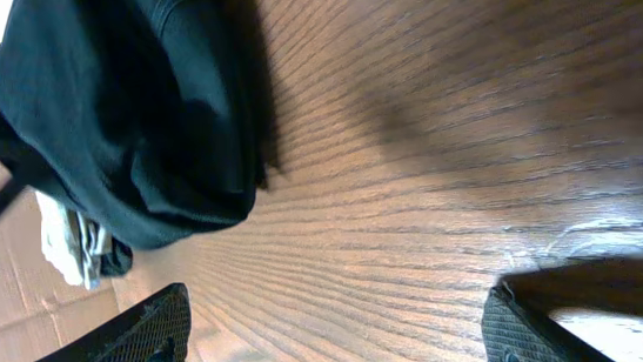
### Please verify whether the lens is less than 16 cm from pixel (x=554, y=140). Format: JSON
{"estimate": true}

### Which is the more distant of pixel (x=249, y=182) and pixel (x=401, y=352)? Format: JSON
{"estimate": "pixel (x=249, y=182)"}

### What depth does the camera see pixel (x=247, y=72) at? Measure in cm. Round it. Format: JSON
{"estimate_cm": 17}

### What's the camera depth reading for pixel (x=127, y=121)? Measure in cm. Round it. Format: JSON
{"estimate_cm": 15}

